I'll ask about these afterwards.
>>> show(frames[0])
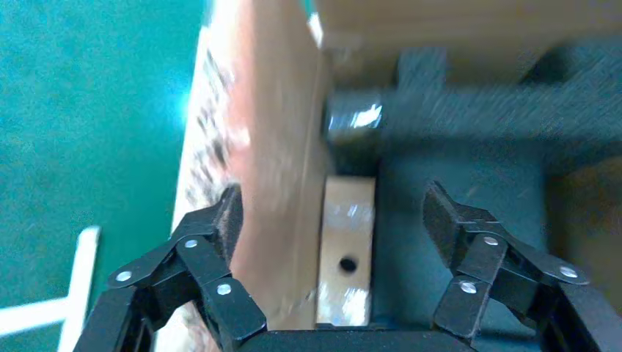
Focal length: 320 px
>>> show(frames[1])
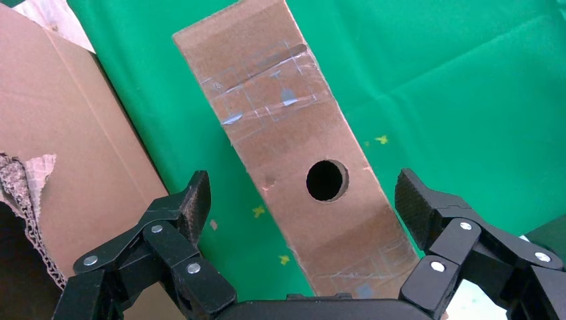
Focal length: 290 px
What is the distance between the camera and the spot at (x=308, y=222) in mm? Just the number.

141

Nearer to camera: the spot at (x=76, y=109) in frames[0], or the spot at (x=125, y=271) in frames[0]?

spot at (x=125, y=271) in frames[0]

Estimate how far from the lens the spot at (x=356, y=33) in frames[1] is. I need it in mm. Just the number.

357

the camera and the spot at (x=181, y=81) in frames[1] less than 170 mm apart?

nope

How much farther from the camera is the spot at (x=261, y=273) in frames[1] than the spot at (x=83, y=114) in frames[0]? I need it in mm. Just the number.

57

